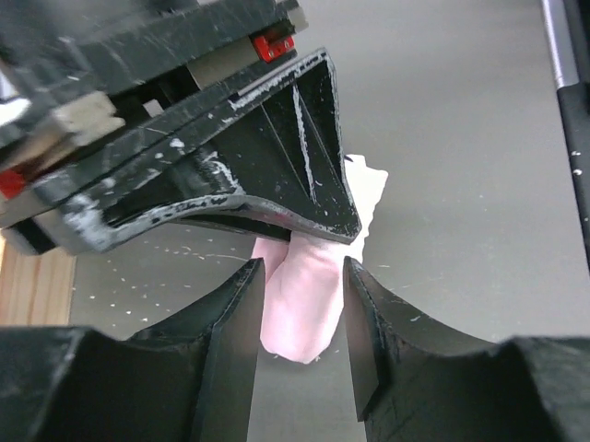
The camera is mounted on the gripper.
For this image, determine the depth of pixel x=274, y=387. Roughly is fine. Roughly 19 centimeters
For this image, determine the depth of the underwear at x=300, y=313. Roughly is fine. Roughly 16 centimeters
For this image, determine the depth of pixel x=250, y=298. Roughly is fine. Roughly 11 centimeters
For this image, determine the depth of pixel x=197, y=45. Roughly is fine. Roughly 8 centimeters
